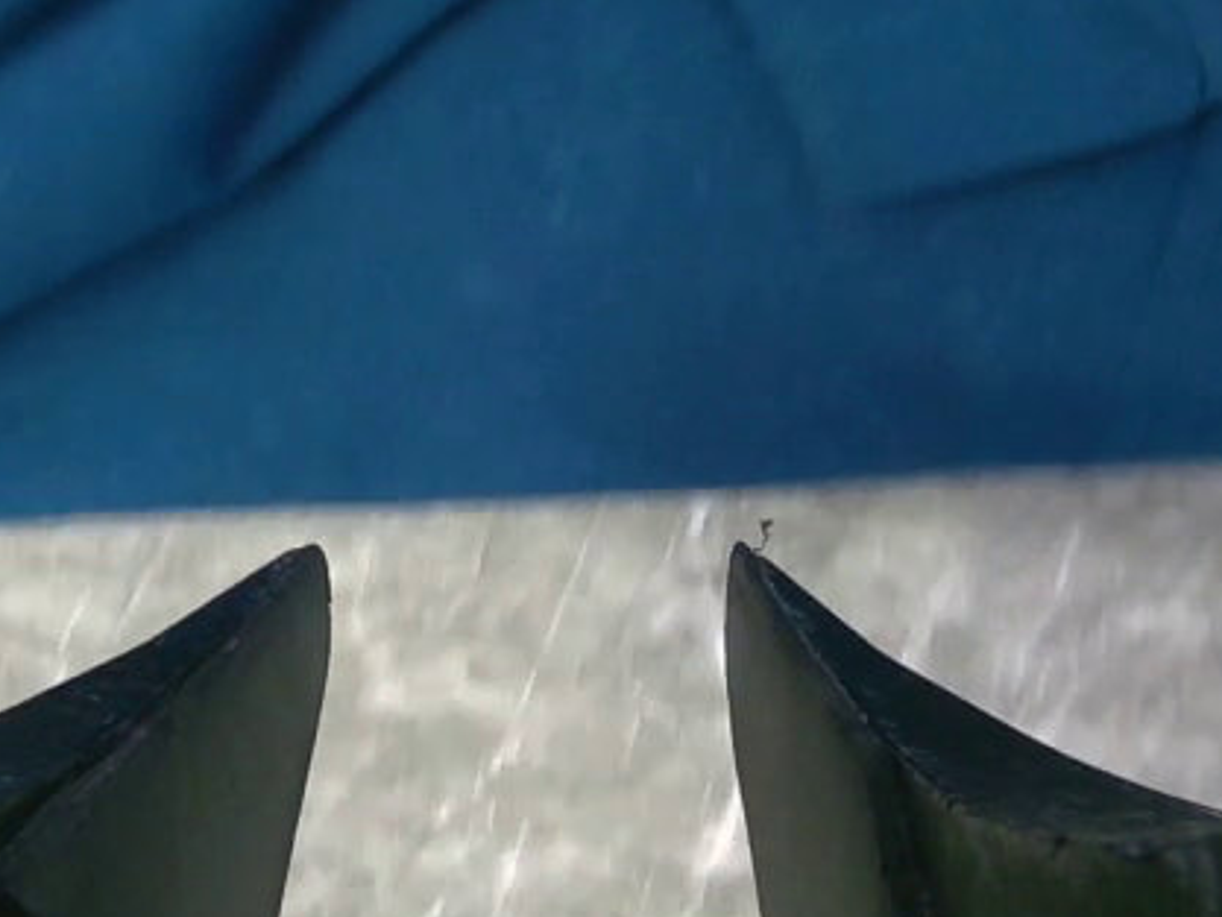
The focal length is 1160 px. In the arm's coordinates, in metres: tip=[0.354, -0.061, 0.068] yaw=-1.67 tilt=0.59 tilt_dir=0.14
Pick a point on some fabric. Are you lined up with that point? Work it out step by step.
Fabric: pixel (124, 121)
Where the gripper would land: (579, 459)
Offset right in the picture ~ -0.070 m
Offset up in the picture ~ 0.056 m
Picture right, in the arm's axes = (cos(yaw), sin(yaw)) = (cos(-1.67), sin(-1.67)) = (-0.099, -0.995)
Picture up, in the arm's axes = (-sin(yaw), cos(yaw)) = (0.995, -0.099)
Move = offset right * picture right + offset up * picture up = -0.070 * (-0.099, -0.995) + 0.056 * (0.995, -0.099) = (0.063, 0.064) m
Target = tip + move = (0.354, -0.061) + (0.063, 0.064) = (0.417, 0.003) m
Distance to move = sqrt(0.063**2 + 0.064**2) = 0.090 m
Lined up (within 0.02 m)? 0.090 >= 0.02, so no
